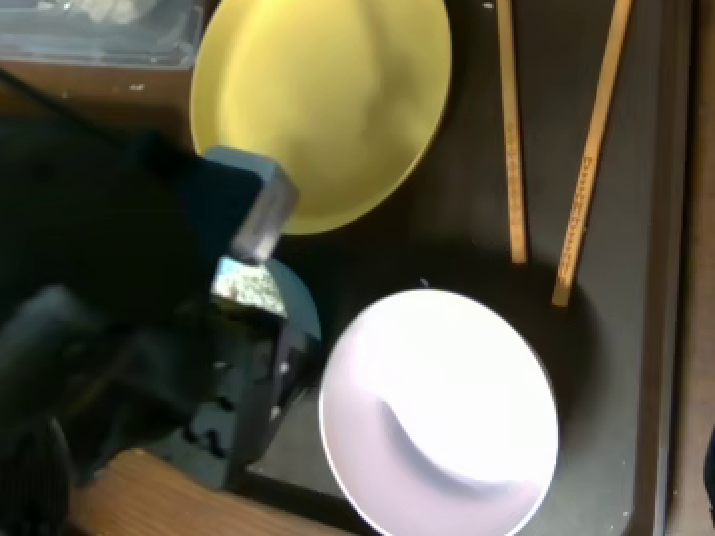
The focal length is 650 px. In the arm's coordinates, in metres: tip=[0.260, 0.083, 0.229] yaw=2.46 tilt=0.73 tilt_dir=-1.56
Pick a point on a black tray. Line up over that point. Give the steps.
Black tray: pixel (431, 240)
Going straight down, the gripper lands at: (627, 357)
Gap right in the image: about -0.098 m
Gap up in the image: about 0.059 m
Image right, in the arm's axes = (cos(yaw), sin(yaw)) = (cos(2.46), sin(2.46)) = (-0.777, 0.630)
Image up, in the arm's axes = (-sin(yaw), cos(yaw)) = (-0.630, -0.777)
Move = gap right * image right + gap up * image up = -0.098 * (-0.777, 0.630) + 0.059 * (-0.630, -0.777) = (0.039, -0.108) m
Goal = tip + move = (0.260, 0.083) + (0.039, -0.108) = (0.299, -0.025) m
Length of the move = sqrt(0.039^2 + (-0.108)^2) = 0.115 m
Lined up already (within 0.02 m)? 0.115 >= 0.02, so no
